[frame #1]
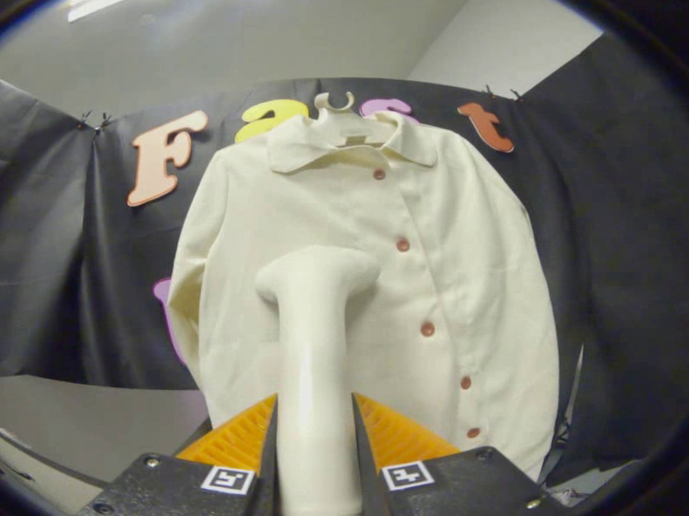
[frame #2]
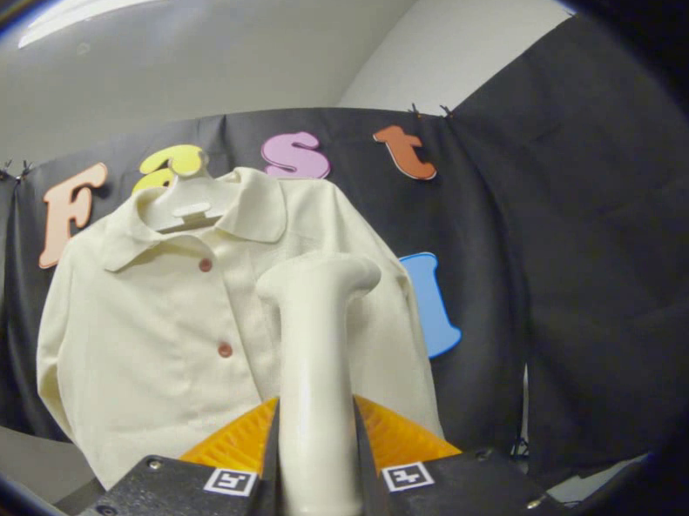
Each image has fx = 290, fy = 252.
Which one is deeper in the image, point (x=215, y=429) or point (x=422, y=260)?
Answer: Point (x=422, y=260).
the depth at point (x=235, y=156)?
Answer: Approx. 29.4 inches.
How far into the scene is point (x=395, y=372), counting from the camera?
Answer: Approx. 10.5 inches.
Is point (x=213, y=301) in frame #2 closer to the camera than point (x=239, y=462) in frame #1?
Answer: No.
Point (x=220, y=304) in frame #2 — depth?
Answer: Approx. 10.1 inches.
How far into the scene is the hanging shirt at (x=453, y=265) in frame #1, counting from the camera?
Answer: Approx. 11.7 inches.
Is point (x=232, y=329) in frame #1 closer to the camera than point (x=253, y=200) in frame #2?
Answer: Yes.
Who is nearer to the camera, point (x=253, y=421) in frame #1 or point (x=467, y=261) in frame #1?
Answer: Point (x=253, y=421) in frame #1.
